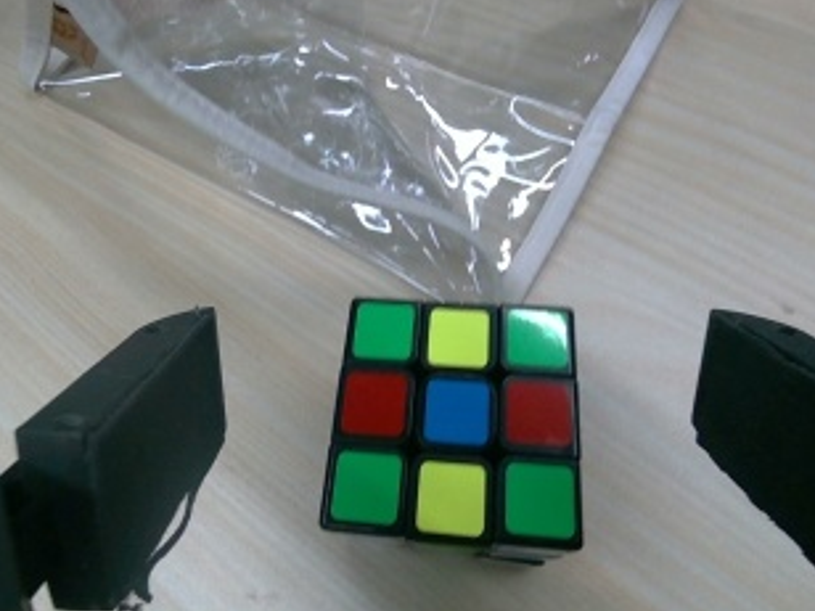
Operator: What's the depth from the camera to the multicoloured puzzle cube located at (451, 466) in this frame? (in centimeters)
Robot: about 12.7 cm
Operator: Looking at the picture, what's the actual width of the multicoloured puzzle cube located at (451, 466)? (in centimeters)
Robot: about 5.5 cm
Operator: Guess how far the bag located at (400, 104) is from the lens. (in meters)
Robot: about 0.248 m
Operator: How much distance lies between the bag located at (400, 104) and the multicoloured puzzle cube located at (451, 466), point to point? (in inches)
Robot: about 6.8 in
